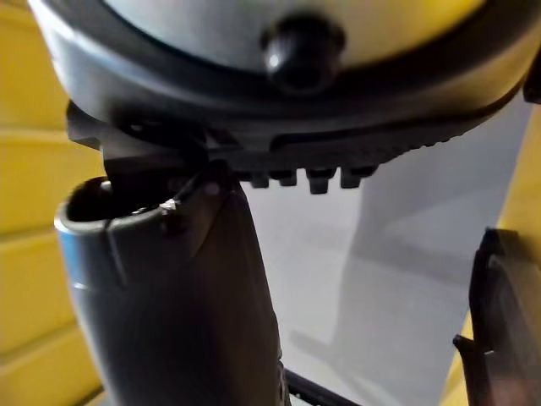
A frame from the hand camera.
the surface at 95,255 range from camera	4.8 cm
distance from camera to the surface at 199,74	6.1 cm
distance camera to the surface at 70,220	5.6 cm
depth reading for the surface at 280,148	8.4 cm
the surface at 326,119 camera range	6.9 cm
